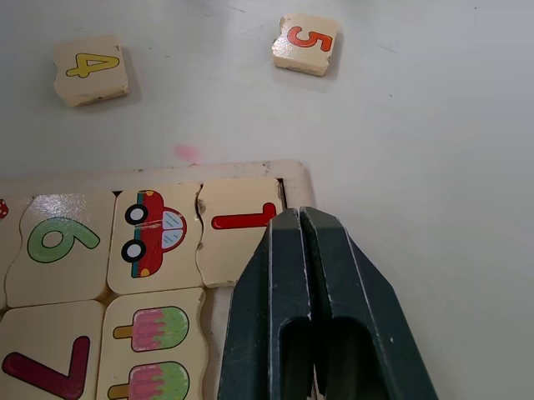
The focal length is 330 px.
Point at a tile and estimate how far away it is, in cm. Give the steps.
Pixel: (156, 225)
Edge pixels: (112, 240), (200, 236)
Size in pixels = sqrt((200 - 112)**2 + (240 - 236)**2) = 88 px
Real size ~ 2.8 cm
Depth = focal length * real size / size in pixels = 330 * 2.8 / 88 = 10.5 cm
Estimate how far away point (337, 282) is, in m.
0.065
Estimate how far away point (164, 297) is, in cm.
9.5
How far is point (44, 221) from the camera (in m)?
0.104
